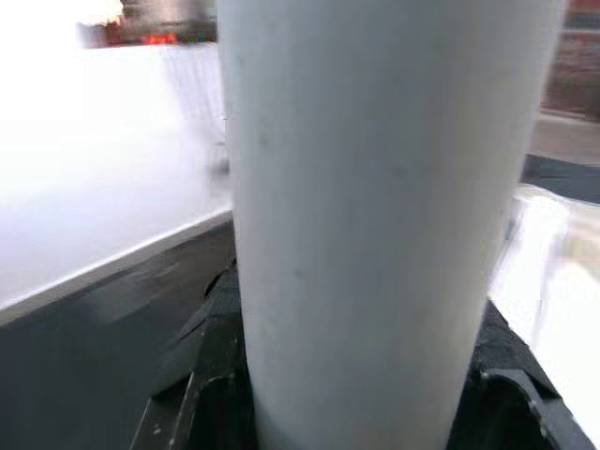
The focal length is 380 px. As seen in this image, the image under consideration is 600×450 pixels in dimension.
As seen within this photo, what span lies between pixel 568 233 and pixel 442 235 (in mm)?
419

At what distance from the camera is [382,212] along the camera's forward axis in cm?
4.8

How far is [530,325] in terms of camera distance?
284 mm

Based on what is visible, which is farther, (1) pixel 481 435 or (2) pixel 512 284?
(2) pixel 512 284

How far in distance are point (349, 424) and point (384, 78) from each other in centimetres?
4.7

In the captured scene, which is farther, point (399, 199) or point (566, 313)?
point (566, 313)

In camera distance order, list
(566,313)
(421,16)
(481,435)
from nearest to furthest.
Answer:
(421,16), (481,435), (566,313)

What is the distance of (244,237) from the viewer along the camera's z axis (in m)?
0.056

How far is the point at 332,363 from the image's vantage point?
5.2 cm

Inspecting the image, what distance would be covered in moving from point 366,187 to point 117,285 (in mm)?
340

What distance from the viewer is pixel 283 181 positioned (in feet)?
0.164

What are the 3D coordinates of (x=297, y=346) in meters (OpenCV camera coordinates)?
(-0.001, 0.017, 0.053)

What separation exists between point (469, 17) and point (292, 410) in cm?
5.5

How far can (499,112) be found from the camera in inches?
1.75

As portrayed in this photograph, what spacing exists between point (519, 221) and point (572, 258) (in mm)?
69

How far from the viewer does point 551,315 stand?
288 mm

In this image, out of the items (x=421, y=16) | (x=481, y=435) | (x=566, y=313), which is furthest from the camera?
(x=566, y=313)

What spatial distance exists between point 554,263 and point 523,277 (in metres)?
0.041

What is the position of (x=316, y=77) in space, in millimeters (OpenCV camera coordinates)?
(2, -17, 43)

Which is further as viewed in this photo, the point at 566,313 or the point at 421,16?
the point at 566,313

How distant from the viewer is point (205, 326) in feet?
0.218

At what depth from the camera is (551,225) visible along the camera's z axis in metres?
0.398

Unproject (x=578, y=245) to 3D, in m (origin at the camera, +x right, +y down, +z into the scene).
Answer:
(0.268, 0.022, 0.366)
